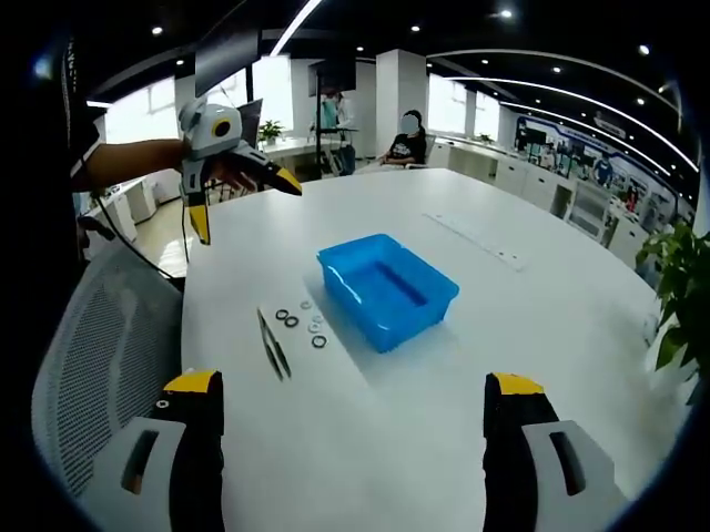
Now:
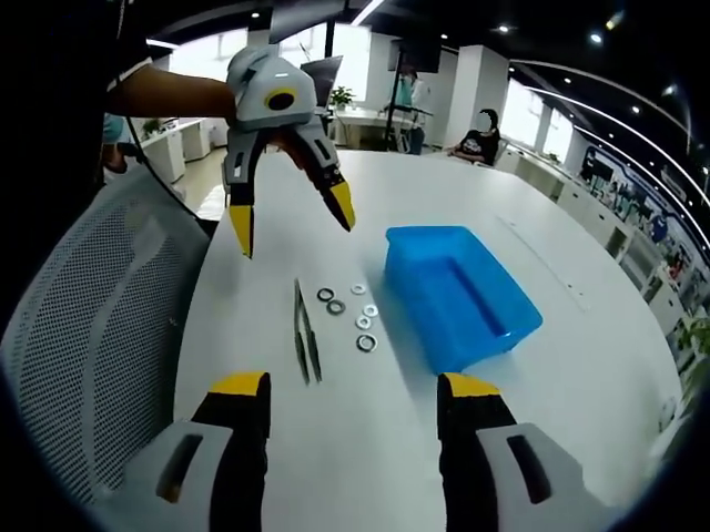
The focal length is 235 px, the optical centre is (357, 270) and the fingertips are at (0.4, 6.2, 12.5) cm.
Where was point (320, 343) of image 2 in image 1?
[285, 350]
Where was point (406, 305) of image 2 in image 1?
[344, 307]
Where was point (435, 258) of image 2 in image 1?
[364, 265]
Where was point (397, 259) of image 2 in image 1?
[330, 274]
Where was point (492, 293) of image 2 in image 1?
[415, 279]
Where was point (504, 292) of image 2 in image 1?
[424, 276]
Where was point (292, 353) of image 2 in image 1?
[266, 360]
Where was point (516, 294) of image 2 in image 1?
[434, 275]
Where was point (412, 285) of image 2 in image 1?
[345, 291]
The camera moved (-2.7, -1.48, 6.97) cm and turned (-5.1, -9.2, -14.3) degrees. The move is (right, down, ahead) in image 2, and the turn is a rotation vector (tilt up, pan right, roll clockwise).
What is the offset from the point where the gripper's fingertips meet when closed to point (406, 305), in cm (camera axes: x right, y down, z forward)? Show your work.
Same point in image 1: (344, 307)
Lens distortion: small
Corrected for the turn = (344, 307) rotated by (5.1, 9.2, 14.3) degrees = (375, 286)
Disparity in x = 375 - 406 = -31 px
Pixels from centre = 375 - 357 = 18 px
Depth = (focal length · move right - pixels from centre · move ahead) / disparity = (235 · (-2.7) - 18 · 6.97) / (-31) = (-634.5 - 125.46) / (-31) = -759.96 / (-31) = 24.5 cm
Right of the camera ≈ 5.2 cm
Down from the camera ≈ 3.8 cm
From the fingertips = (right, down, depth) - fingertips = (5.2, 3.8, 24.5) - (0.4, 6.2, 12.5) = (4.8, -2.4, 12.0) cm
Would closing now pinch that exact spot? no
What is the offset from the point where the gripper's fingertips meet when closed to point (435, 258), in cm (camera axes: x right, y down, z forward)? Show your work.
Same point in image 1: (364, 265)
Lens distortion: too large to triangulate
Depth by eye ≈ 30.5 cm
Right of the camera ≈ 10.5 cm
Down from the camera ≈ -1.5 cm
From the fingertips = (right, down, depth) - fingertips = (10.5, -1.5, 30.5) - (0.4, 6.2, 12.5) = (10.1, -7.7, 18.0) cm
Would closing now pinch that exact spot? no
